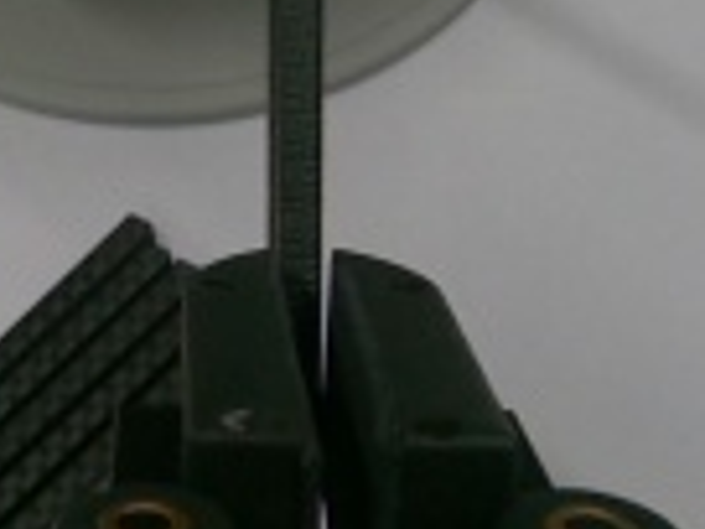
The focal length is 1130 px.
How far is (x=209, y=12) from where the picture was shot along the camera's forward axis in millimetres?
219

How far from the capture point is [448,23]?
0.226 meters

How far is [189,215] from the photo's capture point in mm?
205

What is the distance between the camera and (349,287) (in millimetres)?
96

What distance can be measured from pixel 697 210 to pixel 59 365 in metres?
0.117

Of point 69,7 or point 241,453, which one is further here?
point 69,7

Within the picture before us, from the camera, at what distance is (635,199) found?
21.3cm

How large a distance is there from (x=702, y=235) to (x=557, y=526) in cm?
15.0

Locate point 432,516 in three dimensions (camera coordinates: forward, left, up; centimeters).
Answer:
(7.3, -0.5, -1.6)

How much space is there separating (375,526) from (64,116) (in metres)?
0.155

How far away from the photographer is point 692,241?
0.211m

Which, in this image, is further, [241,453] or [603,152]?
[603,152]

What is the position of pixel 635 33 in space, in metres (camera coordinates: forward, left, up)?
(0.229, -0.054, 0.045)

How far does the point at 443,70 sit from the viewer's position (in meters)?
0.222

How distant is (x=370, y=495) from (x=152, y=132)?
146 millimetres

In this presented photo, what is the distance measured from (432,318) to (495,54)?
5.63 inches

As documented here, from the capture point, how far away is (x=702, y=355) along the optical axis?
0.202m

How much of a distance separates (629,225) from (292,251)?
12.4cm

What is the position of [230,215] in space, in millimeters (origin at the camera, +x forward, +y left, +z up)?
(206, 23, 9)

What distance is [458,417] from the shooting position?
0.075 m
